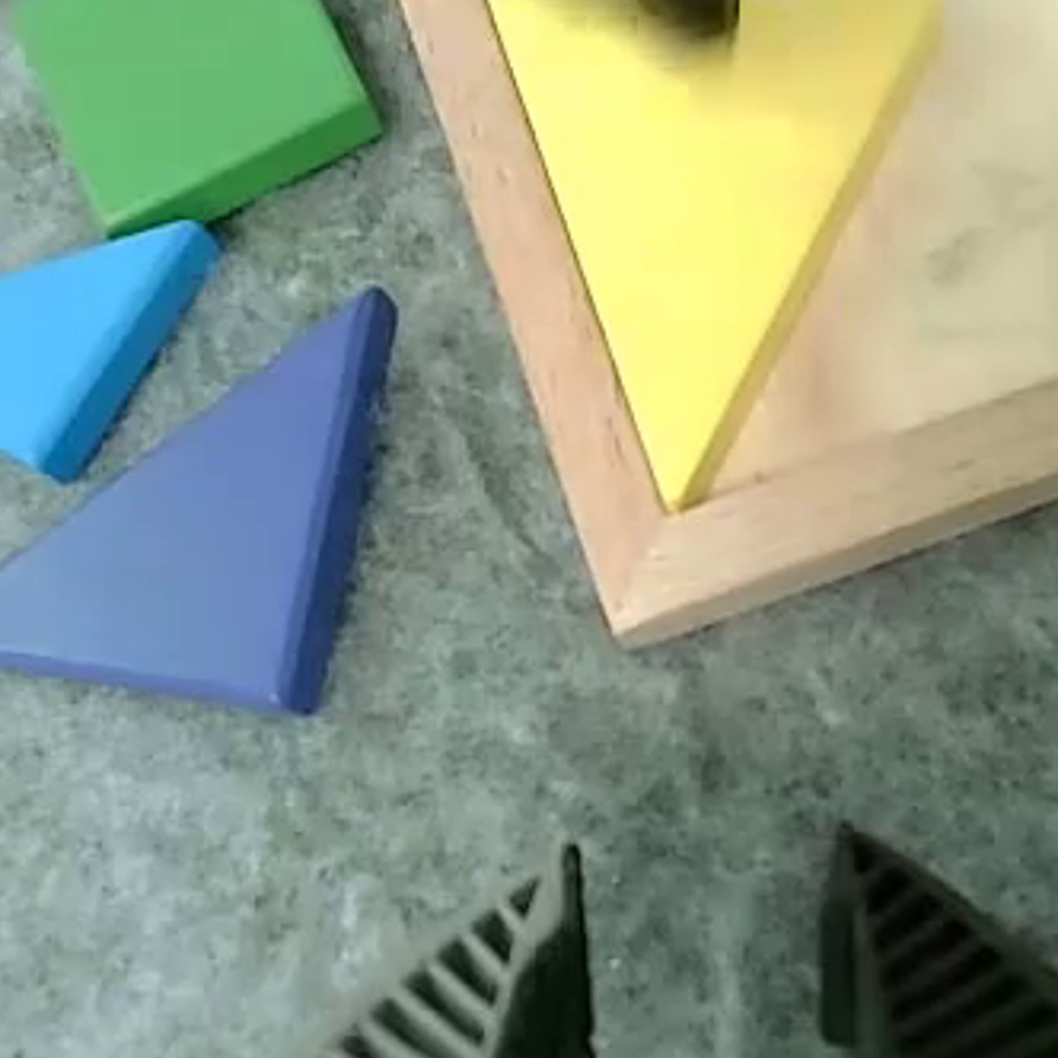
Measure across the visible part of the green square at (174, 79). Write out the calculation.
Actual size ~ 3.4 cm
Edge pixels: (58, 136), (327, 6)
Size in the image = sqrt((327 - 58)**2 + (136 - 6)**2) = 299 px
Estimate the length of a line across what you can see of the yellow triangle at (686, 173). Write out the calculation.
Actual size ~ 3.7 cm
Edge pixels: (562, 217), (908, 96)
Size in the image = sqrt((908 - 562)**2 + (217 - 96)**2) = 367 px
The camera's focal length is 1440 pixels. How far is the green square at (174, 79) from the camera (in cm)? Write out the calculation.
Depth = focal length * actual size / size in the image = 1440 * 3.4 / 299 = 16.4 cm
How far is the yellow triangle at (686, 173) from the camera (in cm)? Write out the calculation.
Depth = focal length * actual size / size in the image = 1440 * 3.7 / 367 = 14.5 cm
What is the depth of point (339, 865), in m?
0.150
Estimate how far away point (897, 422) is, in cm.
14.5
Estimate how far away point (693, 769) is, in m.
0.146
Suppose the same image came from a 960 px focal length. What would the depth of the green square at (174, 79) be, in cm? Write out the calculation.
Depth = focal length * actual size / size in the image = 960 * 3.4 / 299 = 10.9 cm
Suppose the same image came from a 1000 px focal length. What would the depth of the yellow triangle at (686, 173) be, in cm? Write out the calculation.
Depth = focal length * actual size / size in the image = 1000 * 3.7 / 367 = 10.1 cm
